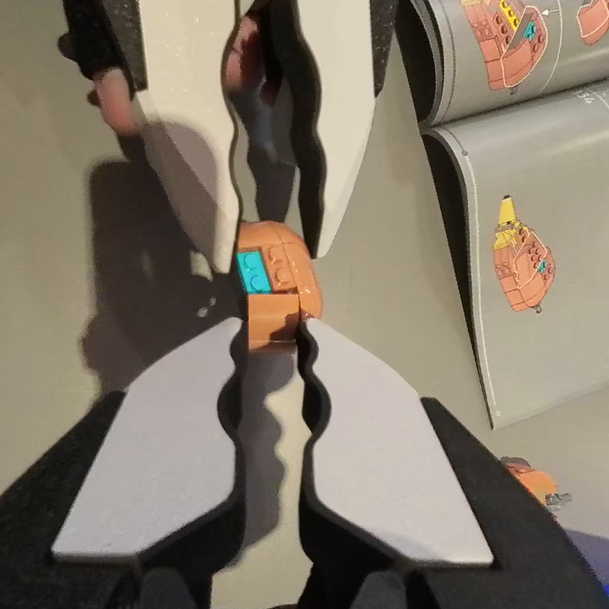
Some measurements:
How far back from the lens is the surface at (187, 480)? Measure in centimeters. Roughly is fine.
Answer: 7 centimetres
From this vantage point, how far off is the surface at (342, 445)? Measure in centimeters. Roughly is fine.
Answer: 8 centimetres
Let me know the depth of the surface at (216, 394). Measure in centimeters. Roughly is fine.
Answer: 9 centimetres
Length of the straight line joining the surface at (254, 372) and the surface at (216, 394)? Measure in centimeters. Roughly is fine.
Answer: 14 centimetres
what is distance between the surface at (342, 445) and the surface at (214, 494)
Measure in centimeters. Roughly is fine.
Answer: 3 centimetres
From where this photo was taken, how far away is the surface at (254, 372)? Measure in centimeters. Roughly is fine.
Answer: 23 centimetres
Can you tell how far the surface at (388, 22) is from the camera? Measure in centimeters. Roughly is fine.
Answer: 15 centimetres
